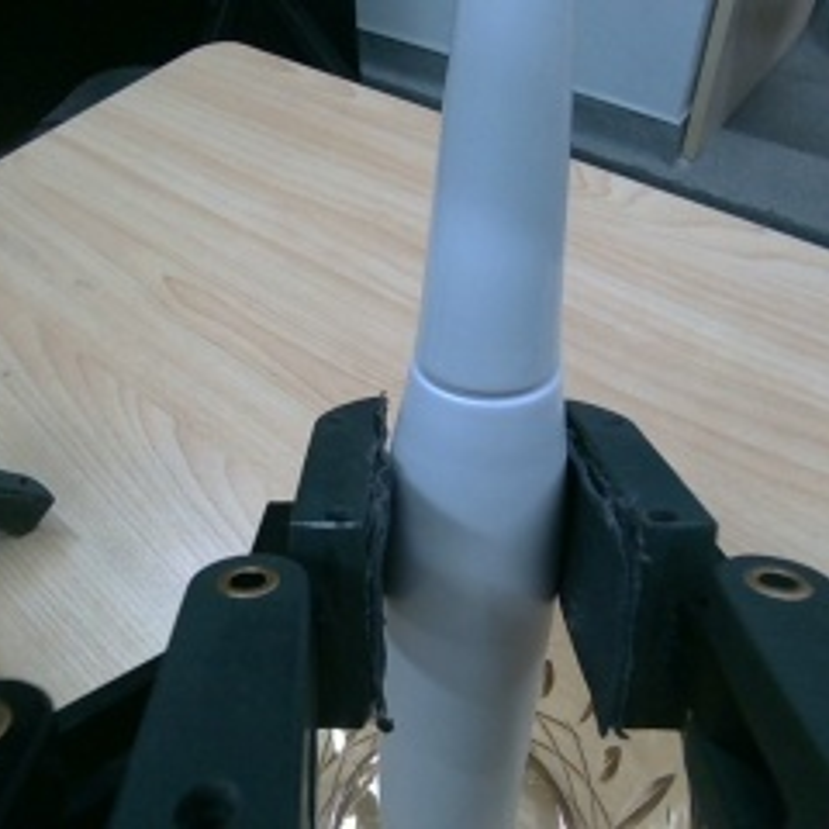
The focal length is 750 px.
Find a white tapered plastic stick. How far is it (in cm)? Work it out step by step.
Position in the image: (481, 423)
Endpoints: (403, 410), (562, 418)
Size in pixels = √((562 − 403)² + (418 − 410)²) = 159 px
Actual size ≈ 1.8 cm
Depth = focal length × actual size / size in pixels = 750 × 1.8 / 159 = 8.5 cm
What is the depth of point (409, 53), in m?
1.54
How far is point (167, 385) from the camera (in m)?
0.30
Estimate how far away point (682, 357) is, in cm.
29.7
